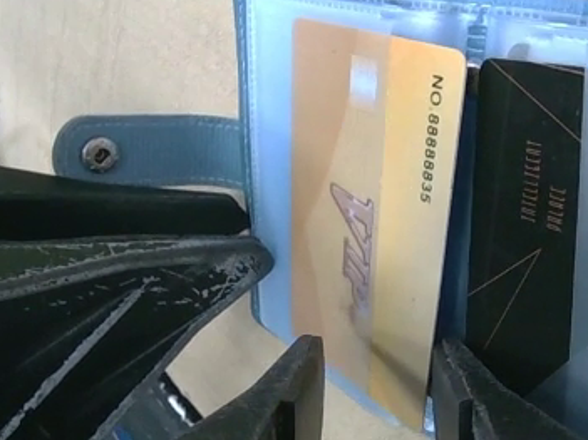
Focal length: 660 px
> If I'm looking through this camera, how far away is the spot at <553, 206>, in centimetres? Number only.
10.8
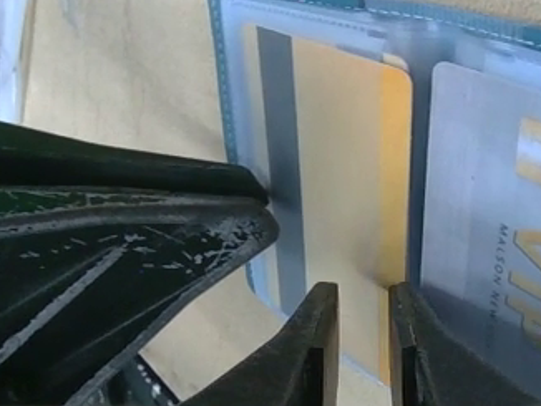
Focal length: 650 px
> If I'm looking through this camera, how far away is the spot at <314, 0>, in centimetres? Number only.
15.7
